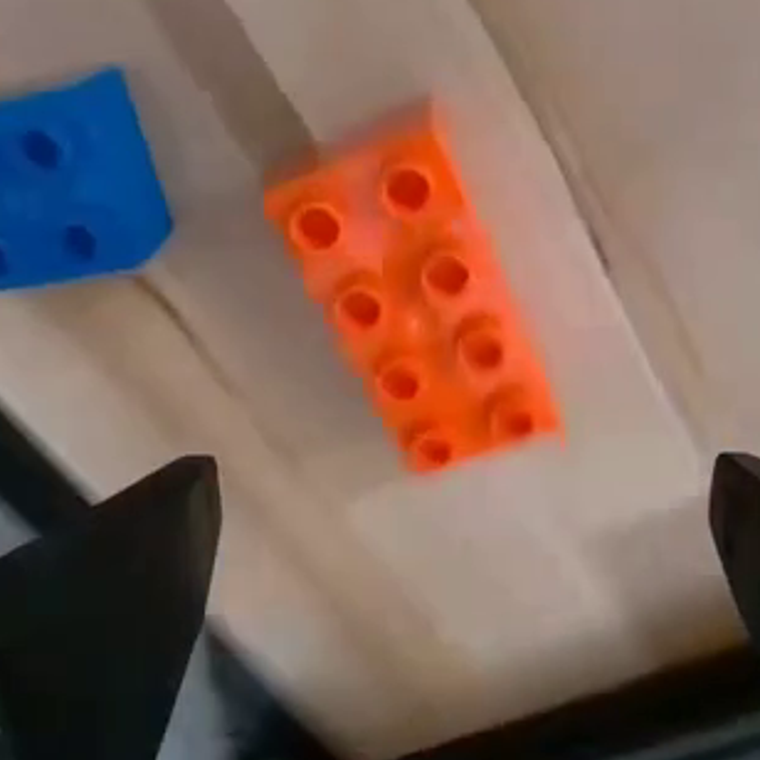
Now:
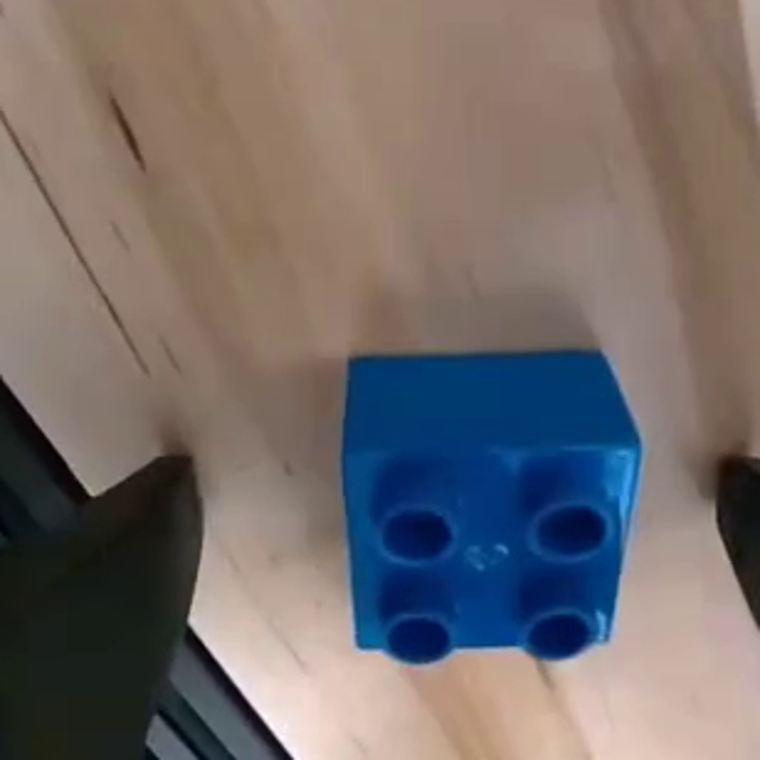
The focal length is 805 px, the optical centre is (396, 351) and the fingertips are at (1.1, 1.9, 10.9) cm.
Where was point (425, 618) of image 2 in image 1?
out of view
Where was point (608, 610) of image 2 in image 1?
[115, 215]
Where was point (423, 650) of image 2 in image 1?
out of view
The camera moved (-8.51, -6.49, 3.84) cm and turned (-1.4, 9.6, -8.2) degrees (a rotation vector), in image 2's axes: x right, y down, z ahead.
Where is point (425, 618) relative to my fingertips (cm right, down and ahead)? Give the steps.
Match in image 1: out of view, so can't triangulate
Estimated depth ~ 9.0 cm
Right of the camera = (x - centre x) * depth / focal length = (425 - 396) * 9.0 / 805 = 0.3 cm
Down from the camera = (y - centre y) * depth / focal length = (618 - 351) * 9.0 / 805 = 3.0 cm
From the fingertips = (right, down, depth) - fingertips = (0.3, 3.0, 9.0) - (1.1, 1.9, 10.9) = (-0.8, 1.1, -1.9) cm
If I closed now, would that point be between the fingertips? yes
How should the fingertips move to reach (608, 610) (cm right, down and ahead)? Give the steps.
Match in image 1: (115, 215)
Lens distortion: small
Corrected for the turn = (115, 215) rotated by (1.4, -9.6, 8.2) degrees = (-22, 132)
Disparity in x = -22 - 608 = -630 px
Pixels from centre = -22 - 396 = -418 px
Depth = (focal length * move right - pixels from centre * move ahead) / disparity = (805 * (-8.51) - (-418) * 3.84) / (-630) = (-6850.55 - (-1605.12)) / (-630) = -5245.43 / (-630) = 8.3 cm
Right of the camera = (x - centre x) * depth / focal length = (608 - 396) * 8.3 / 805 = 2.2 cm
Down from the camera = (y - centre y) * depth / focal length = (610 - 351) * 8.3 / 805 = 2.7 cm
From the fingertips = (right, down, depth) - fingertips = (2.2, 2.7, 8.3) - (1.1, 1.9, 10.9) = (1.1, 0.8, -2.6) cm
If I closed now, would that point be between the fingertips? maybe
